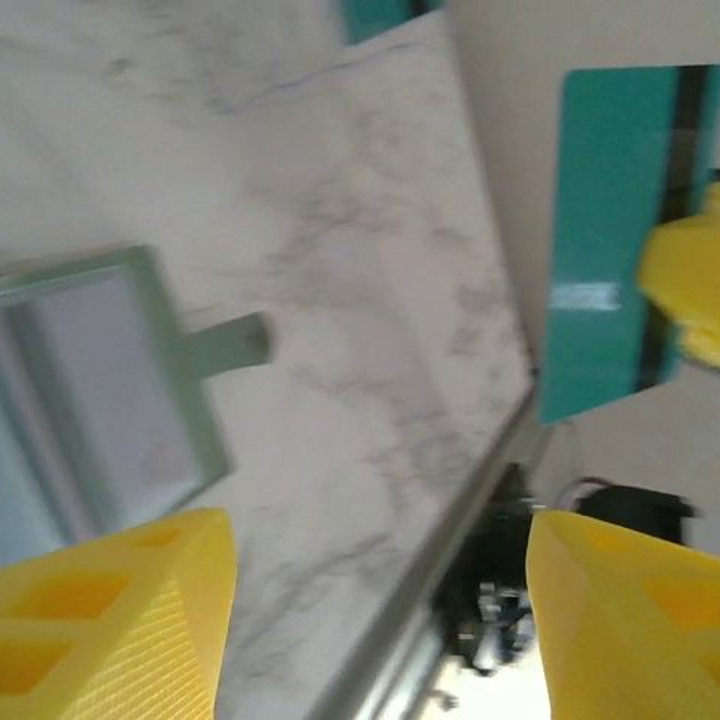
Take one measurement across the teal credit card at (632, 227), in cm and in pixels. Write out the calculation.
Actual size ≈ 8.2 cm
Edge pixels: (619, 398), (645, 67)
Apparent size = √((645 - 619)² + (398 - 67)²) = 332 px
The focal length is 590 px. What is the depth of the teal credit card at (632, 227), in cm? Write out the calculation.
Depth = focal length · actual size / apparent size = 590 · 8.2 / 332 = 14.6 cm
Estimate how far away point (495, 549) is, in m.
0.474
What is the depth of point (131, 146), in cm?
24.3
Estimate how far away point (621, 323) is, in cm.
15.4
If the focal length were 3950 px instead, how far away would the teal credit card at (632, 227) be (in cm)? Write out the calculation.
Depth = focal length · actual size / apparent size = 3950 · 8.2 / 332 = 97.6 cm
